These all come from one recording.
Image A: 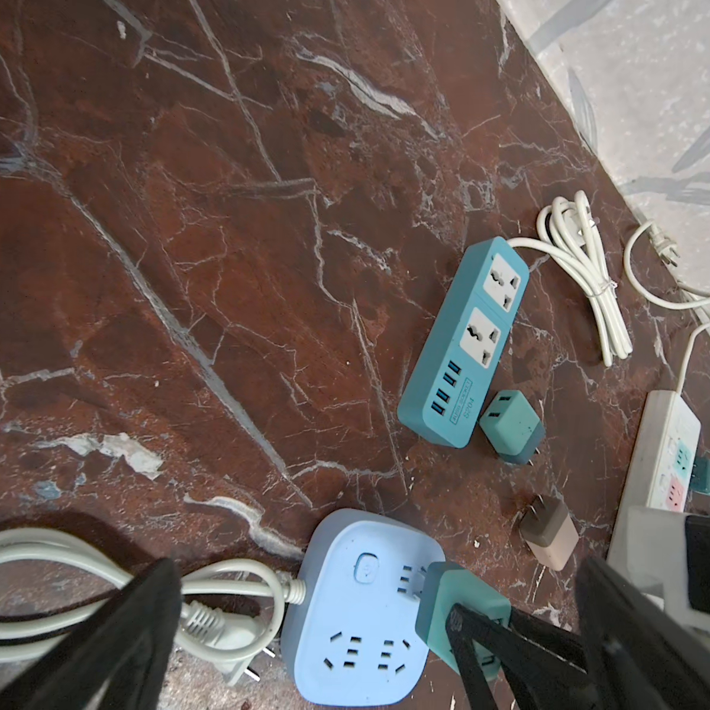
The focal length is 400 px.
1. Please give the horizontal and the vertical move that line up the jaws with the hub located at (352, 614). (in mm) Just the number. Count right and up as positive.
-14, -152
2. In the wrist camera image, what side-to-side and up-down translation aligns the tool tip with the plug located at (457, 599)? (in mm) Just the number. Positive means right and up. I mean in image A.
+47, -130
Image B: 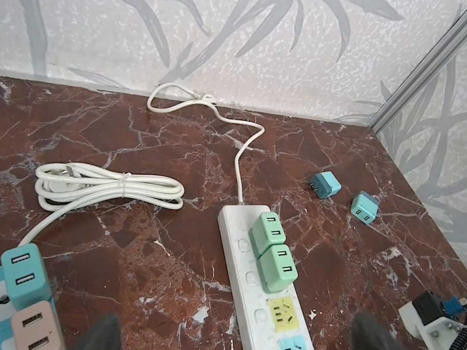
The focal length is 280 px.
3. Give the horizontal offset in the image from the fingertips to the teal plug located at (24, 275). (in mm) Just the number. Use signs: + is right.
-172
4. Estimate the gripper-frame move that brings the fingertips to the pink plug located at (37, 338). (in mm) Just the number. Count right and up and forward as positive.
-148, -113, +76
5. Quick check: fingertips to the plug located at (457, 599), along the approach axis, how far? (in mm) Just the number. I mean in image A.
81
